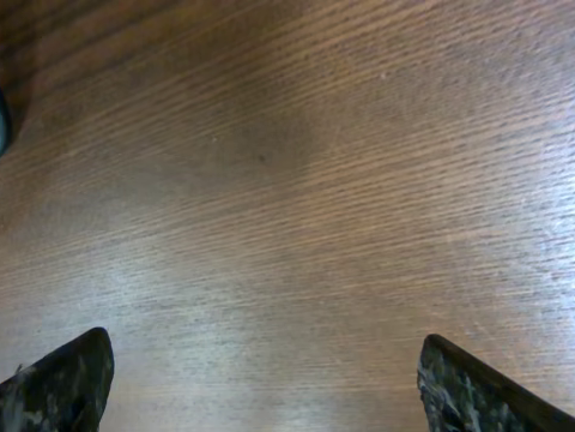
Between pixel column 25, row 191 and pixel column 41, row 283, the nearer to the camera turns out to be pixel column 25, row 191.
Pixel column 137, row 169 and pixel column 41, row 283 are 105 mm apart.
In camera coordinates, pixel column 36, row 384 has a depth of 64 mm.
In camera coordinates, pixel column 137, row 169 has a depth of 159 mm.
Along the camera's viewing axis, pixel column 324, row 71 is 126 mm out.
